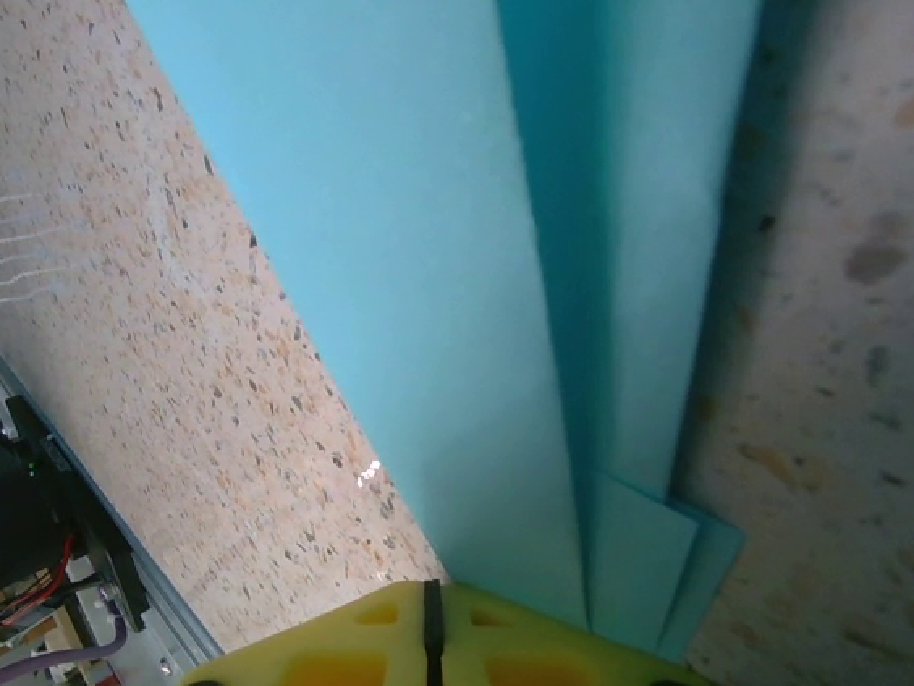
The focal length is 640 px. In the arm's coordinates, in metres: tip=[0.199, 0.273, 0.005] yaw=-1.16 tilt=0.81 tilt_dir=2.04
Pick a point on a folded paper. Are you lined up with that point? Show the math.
Folded paper: pixel (442, 227)
Where the gripper would land if it went straight down: (444, 607)
Error right in the picture ≈ 0.001 m
Error up in the picture ≈ 0.057 m
Picture right, in the arm's axes = (cos(yaw), sin(yaw)) = (cos(-1.16), sin(-1.16)) = (0.399, -0.917)
Picture up, in the arm's axes = (-sin(yaw), cos(yaw)) = (0.917, 0.399)
Move = error right × picture right + error up × picture up = 0.001 × (0.399, -0.917) + 0.057 × (0.917, 0.399) = (0.053, 0.022) m
New position = tip + move = (0.199, 0.273) + (0.053, 0.022) = (0.252, 0.295) m
Length of the move = √(0.053² + 0.022²) = 0.057 m
Lined up (within 0.02 m)? 0.057 ≥ 0.02, so no
